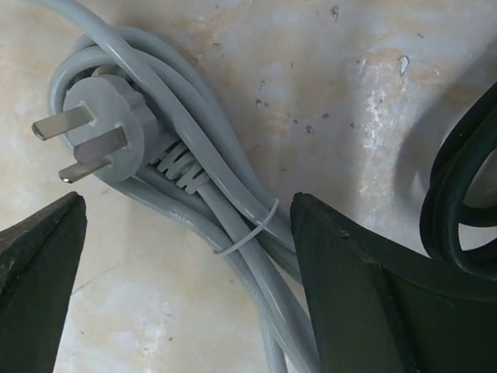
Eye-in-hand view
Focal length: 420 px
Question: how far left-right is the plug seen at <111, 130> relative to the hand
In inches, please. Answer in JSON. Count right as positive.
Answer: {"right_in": -0.9}

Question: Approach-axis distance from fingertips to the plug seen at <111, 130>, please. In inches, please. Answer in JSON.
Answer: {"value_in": 0.3}

